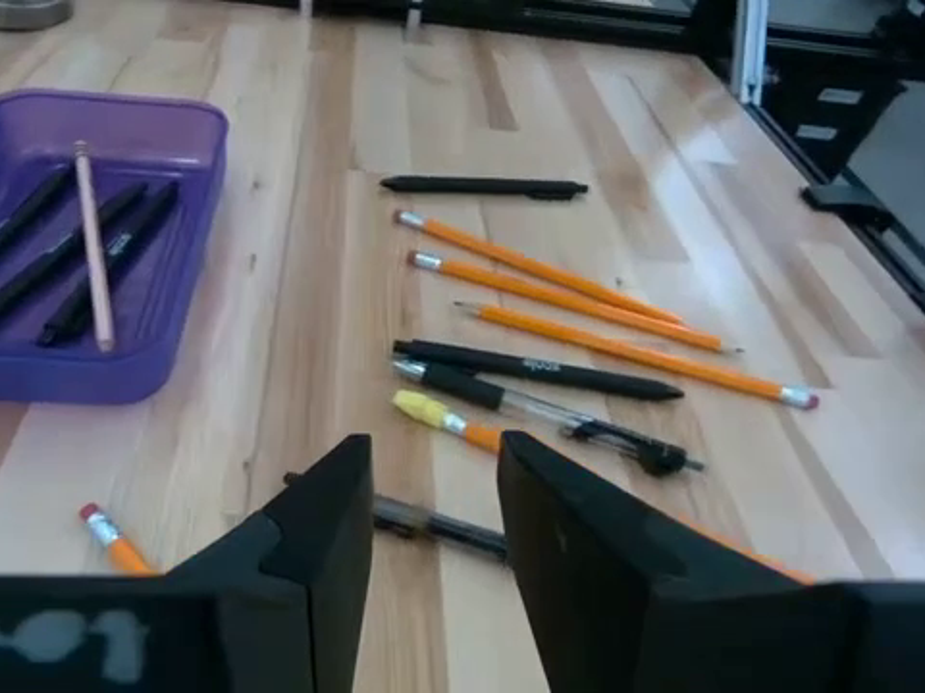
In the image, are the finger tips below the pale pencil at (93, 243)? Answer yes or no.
Yes.
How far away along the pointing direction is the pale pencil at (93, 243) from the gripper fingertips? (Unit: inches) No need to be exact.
9
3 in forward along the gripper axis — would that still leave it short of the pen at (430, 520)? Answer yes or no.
Yes.
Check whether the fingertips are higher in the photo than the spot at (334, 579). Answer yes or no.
Yes.
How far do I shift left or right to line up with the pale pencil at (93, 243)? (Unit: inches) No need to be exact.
6 to the left
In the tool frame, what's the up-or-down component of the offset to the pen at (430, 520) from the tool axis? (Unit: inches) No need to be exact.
3 down
